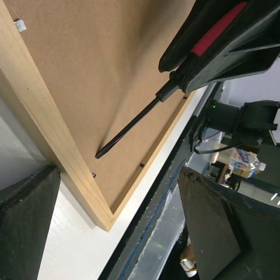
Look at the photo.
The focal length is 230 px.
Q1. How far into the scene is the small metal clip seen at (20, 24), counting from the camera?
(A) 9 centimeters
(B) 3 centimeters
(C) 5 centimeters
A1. (A) 9 centimeters

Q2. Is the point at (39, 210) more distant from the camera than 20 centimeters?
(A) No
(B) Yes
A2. (A) No

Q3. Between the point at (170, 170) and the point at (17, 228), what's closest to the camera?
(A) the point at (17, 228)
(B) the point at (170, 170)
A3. (A) the point at (17, 228)

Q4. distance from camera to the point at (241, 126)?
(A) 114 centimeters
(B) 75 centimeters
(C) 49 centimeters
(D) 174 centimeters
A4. (C) 49 centimeters

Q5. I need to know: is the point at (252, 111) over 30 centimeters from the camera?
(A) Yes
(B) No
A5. (A) Yes

